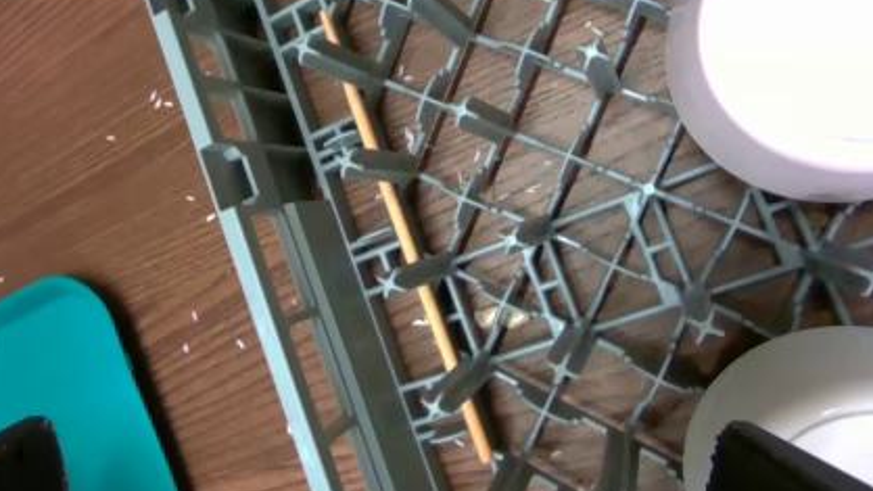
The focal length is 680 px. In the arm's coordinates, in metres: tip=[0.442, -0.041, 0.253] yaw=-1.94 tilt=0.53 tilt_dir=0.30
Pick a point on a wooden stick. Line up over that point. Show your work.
Wooden stick: pixel (333, 34)
Where the gripper would land: (564, 274)
Offset right in the image: about -0.117 m
Offset up in the image: about 0.119 m
Image right, in the arm's axes = (cos(yaw), sin(yaw)) = (cos(-1.94), sin(-1.94)) = (-0.361, -0.933)
Image up, in the arm's axes = (-sin(yaw), cos(yaw)) = (0.933, -0.361)
Move = offset right * image right + offset up * image up = -0.117 * (-0.361, -0.933) + 0.119 * (0.933, -0.361) = (0.153, 0.066) m
New position = tip + move = (0.442, -0.041) + (0.153, 0.066) = (0.595, 0.025) m
Distance to move = sqrt(0.153^2 + 0.066^2) = 0.167 m
Already lined up (within 0.02 m)? 0.167 >= 0.02, so no
